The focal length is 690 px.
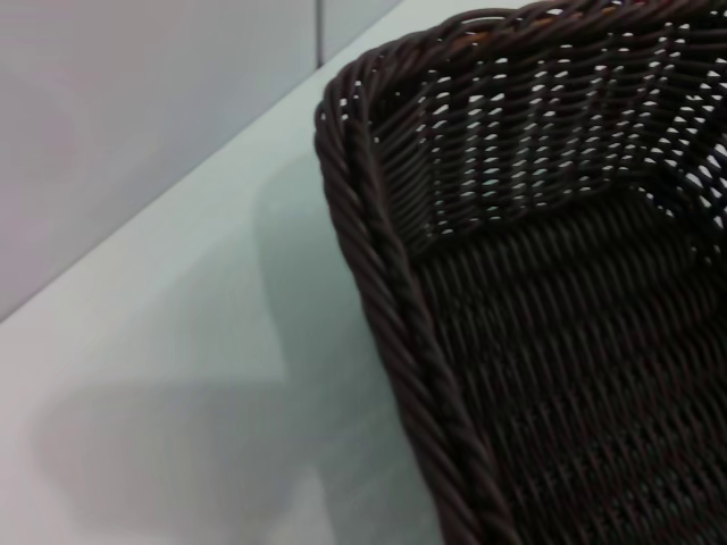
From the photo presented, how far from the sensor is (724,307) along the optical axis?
34.9cm

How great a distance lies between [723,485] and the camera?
31.1cm

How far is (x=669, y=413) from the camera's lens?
0.323 metres

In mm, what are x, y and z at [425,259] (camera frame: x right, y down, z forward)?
(35, -8, 347)

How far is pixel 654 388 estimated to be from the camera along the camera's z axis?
32.8 centimetres

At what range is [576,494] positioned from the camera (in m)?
0.305

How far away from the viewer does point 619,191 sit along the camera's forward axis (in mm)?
370

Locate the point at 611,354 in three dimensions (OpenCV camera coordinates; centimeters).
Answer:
(12.2, 3.8, 33.4)

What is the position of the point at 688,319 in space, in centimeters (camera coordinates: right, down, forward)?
(16.4, 2.2, 34.4)

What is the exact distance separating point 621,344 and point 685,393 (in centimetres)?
3.6

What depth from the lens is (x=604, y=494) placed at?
1.004ft

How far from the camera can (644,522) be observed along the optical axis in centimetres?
30.2

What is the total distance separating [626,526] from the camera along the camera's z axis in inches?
11.84
